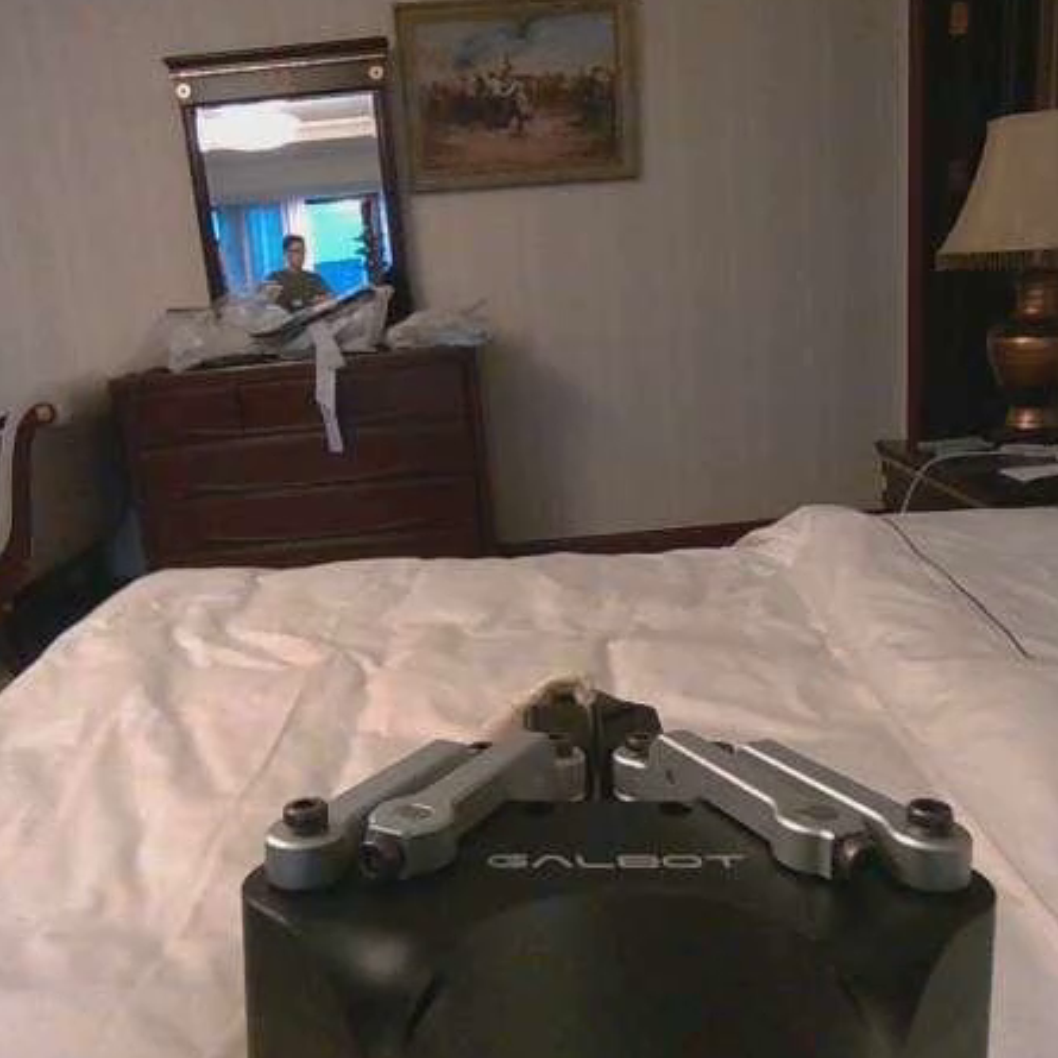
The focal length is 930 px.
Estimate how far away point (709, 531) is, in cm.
361.8
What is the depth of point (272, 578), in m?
1.578
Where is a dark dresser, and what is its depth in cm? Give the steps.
Position in the image: (241, 486)
Endpoints: (131, 477), (484, 449)
Apparent size = √((484 - 131)² + (477 - 449)²) = 354 px
Real size ≈ 115.4 cm
Distance from the camera = focal length × real size / apparent size = 930 × 115.4 / 354 = 303.2 cm
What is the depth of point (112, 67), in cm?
319.0
